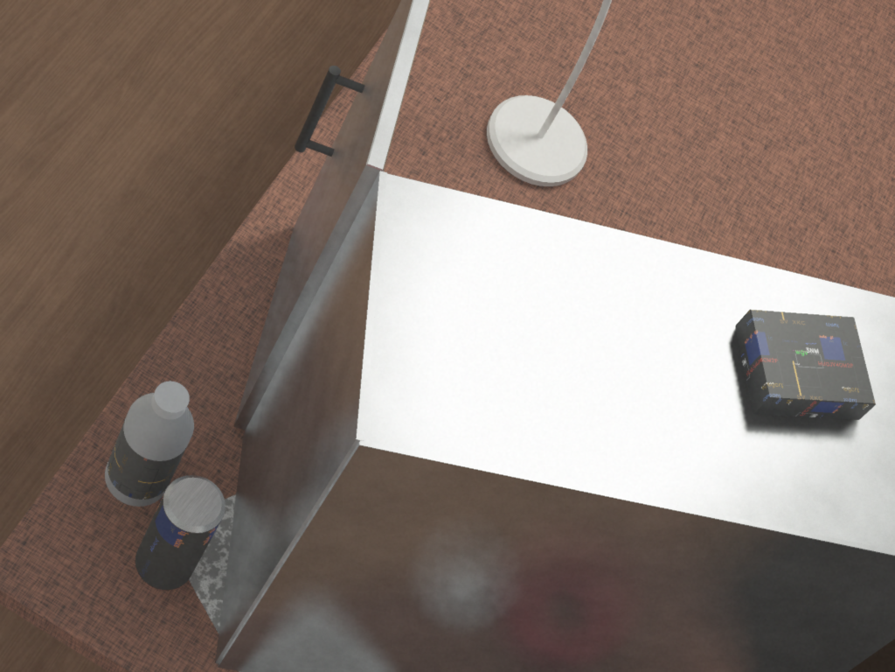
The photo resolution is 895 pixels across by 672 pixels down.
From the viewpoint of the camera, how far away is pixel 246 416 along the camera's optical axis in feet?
5.823

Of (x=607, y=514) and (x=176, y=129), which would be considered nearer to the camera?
(x=607, y=514)

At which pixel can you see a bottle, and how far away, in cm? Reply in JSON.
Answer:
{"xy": [150, 445], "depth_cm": 163.2}

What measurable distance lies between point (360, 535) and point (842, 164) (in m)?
1.019

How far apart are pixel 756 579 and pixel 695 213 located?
73.1 centimetres

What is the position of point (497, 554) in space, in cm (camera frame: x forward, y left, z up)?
(145.1, -3.8, -16.6)

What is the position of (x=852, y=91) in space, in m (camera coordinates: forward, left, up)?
(2.300, -0.490, 0.295)

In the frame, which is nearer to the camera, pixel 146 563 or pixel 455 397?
pixel 455 397

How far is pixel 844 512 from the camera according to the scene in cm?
142.2

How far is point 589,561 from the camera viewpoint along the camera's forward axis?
1.453m

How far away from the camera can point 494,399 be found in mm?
1370

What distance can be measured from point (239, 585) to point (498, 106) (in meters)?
0.688

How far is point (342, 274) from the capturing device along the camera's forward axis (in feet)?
4.905

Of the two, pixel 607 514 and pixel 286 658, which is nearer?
pixel 607 514

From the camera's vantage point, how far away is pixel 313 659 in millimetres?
1647

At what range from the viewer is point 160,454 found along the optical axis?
1.639m

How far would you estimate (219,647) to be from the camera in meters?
1.669

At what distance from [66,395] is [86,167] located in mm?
388
